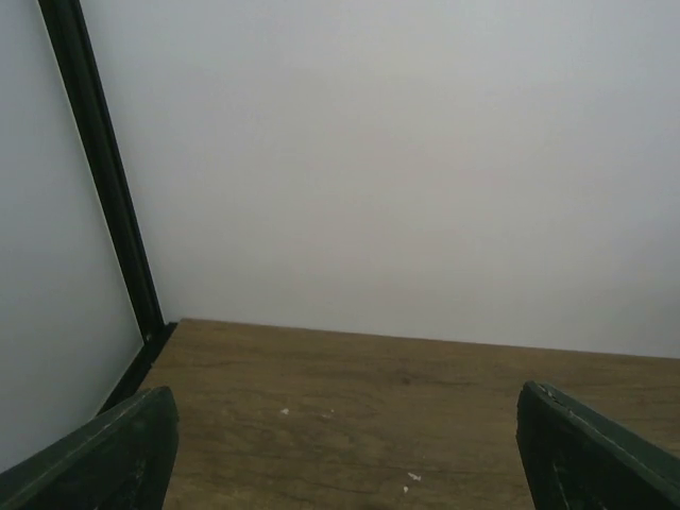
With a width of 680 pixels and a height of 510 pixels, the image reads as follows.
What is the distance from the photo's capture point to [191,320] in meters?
0.707

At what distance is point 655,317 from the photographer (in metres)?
0.631

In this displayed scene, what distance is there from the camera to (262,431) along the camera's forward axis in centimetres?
53.3

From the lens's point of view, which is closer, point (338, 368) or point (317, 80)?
point (317, 80)

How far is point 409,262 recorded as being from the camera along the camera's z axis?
616 mm

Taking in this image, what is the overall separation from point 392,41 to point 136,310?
1.832 feet

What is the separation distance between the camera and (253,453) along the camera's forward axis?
50.7 cm

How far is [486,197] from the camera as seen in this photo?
550 millimetres

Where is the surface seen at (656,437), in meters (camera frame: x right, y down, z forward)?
(0.411, 0.235, 0.543)

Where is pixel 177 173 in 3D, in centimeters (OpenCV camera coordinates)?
(-22.9, -11.7, 57.1)

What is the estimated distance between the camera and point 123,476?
7.7cm

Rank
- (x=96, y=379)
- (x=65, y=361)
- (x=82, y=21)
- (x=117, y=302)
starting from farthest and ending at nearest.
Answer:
(x=117, y=302)
(x=96, y=379)
(x=65, y=361)
(x=82, y=21)

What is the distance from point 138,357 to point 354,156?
468mm

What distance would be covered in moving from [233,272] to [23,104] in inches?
13.03

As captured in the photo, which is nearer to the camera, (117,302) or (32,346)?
(32,346)

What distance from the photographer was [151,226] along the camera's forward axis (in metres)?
0.623

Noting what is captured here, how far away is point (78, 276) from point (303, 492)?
392 millimetres

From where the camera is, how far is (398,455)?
1.681 ft

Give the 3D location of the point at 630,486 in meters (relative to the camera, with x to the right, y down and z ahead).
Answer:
(0.044, 0.035, 0.063)

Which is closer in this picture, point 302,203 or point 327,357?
point 302,203

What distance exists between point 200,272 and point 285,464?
1.054ft

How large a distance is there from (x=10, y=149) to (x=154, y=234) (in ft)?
0.745

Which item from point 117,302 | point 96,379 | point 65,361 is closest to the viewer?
point 65,361
